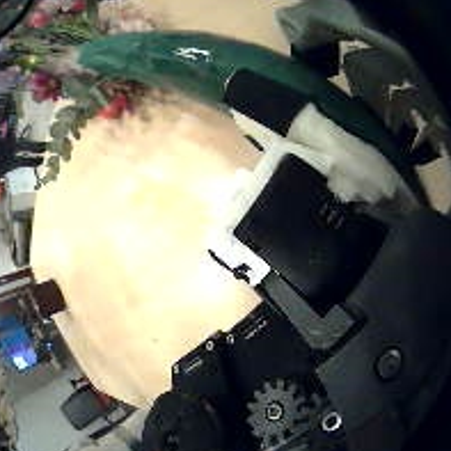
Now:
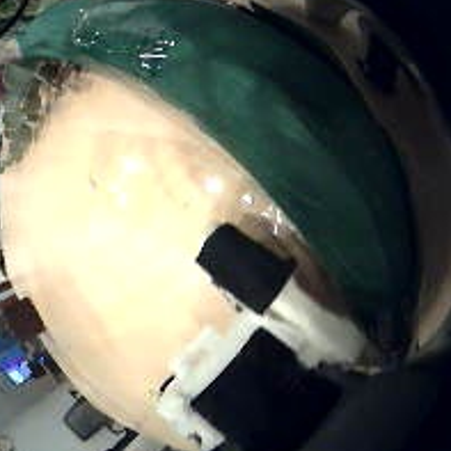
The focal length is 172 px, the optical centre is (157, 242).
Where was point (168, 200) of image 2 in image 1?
[171, 212]
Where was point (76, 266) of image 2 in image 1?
[115, 246]
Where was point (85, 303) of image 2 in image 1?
[117, 271]
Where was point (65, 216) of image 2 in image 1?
[111, 215]
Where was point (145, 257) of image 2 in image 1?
[159, 238]
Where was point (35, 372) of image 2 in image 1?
[41, 358]
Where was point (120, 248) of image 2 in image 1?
[146, 234]
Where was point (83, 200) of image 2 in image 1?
[126, 207]
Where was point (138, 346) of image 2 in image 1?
[149, 295]
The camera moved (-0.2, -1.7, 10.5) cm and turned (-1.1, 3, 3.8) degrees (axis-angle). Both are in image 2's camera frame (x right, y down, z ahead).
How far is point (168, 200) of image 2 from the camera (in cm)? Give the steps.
In image 1: (171, 212)
Lens distortion: small
With the camera's turn undone = (171, 212) rotated by (1.1, -3, -3.8) degrees = (160, 208)
Parallax in x = 160 - 168 = -8 px, too small to triangulate
Depth by eye ≈ 7.8 cm
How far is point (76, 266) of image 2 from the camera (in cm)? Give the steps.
In image 1: (115, 246)
Lens distortion: too large to triangulate
Depth by eye ≈ 15.0 cm
